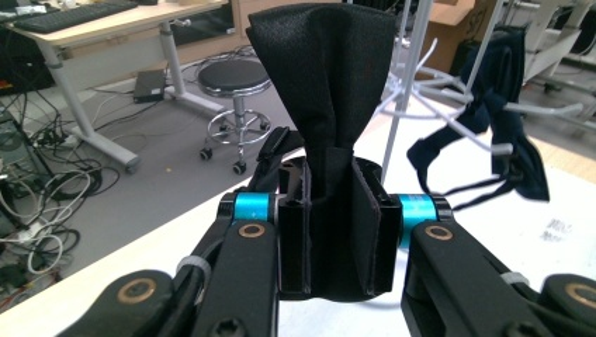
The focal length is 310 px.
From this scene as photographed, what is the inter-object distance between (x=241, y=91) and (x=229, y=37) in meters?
1.68

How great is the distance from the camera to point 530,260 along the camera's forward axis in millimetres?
351

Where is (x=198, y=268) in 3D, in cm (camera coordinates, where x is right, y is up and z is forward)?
(-2.2, -2.2, 6.7)

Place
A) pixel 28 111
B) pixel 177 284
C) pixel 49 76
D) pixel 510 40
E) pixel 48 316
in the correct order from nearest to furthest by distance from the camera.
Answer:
pixel 177 284
pixel 510 40
pixel 48 316
pixel 28 111
pixel 49 76

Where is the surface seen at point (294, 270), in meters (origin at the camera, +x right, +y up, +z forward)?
(-0.001, -0.027, 0.082)

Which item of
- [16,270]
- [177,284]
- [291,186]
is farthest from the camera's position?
[16,270]

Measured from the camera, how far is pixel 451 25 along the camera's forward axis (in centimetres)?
184.8

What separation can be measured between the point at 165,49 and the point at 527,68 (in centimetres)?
201.9

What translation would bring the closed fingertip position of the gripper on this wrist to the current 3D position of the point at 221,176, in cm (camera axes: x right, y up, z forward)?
(-36.4, -2.8, 129.6)

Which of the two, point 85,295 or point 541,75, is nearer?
point 85,295

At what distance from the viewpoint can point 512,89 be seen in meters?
0.21

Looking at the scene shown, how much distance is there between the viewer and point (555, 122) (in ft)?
5.89

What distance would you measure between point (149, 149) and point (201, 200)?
19.73 inches

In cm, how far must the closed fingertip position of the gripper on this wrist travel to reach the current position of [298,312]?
23.3

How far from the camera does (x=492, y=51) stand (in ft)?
0.69

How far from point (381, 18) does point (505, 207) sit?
1.431 ft

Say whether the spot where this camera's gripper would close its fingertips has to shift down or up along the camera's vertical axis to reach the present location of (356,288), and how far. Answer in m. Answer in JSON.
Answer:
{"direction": "down", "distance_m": 0.027}

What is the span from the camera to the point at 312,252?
86 mm

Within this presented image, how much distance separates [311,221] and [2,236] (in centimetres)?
150.8

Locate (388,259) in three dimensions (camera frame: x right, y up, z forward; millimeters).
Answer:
(24, -24, 80)

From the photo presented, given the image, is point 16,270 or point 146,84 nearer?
point 16,270

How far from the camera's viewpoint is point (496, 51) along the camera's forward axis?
0.679 ft

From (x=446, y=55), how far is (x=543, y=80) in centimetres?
74.0

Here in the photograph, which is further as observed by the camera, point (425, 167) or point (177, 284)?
point (425, 167)

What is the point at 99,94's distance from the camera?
6.663ft

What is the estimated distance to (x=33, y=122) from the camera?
5.635ft

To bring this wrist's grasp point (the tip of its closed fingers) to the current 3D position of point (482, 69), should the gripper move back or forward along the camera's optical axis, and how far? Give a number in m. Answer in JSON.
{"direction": "forward", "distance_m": 0.107}
